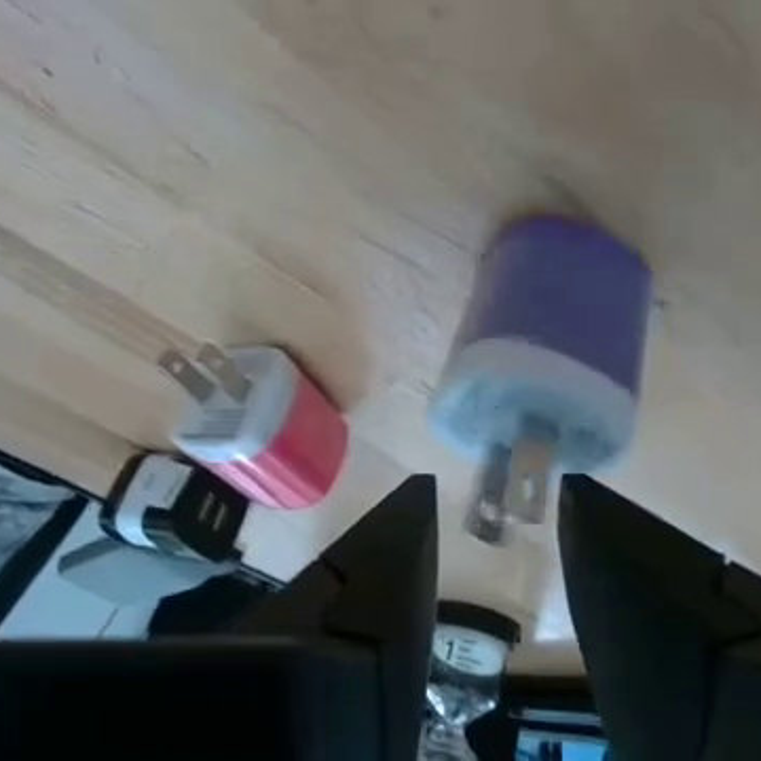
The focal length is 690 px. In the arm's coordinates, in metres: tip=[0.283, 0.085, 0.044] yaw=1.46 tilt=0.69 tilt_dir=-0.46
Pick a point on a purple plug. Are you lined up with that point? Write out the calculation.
Purple plug: at (544, 349)
Going straight down, the gripper lands at: (506, 469)
Gap right in the picture ≈ 0.002 m
Gap up in the picture ≈ 0.013 m
Picture right, in the arm's axes = (cos(yaw), sin(yaw)) = (cos(1.46), sin(1.46)) = (0.111, 0.994)
Picture up, in the arm's axes = (-sin(yaw), cos(yaw)) = (-0.994, 0.111)
Move = gap right × picture right + gap up × picture up = 0.002 × (0.111, 0.994) + 0.013 × (-0.994, 0.111) = (-0.013, 0.003) m
Target = tip + move = (0.283, 0.085) + (-0.013, 0.003) = (0.270, 0.088) m
Length of the move = √((-0.013)² + 0.003²) = 0.013 m
Lined up (within 0.02 m)? 0.013 < 0.02, so yes
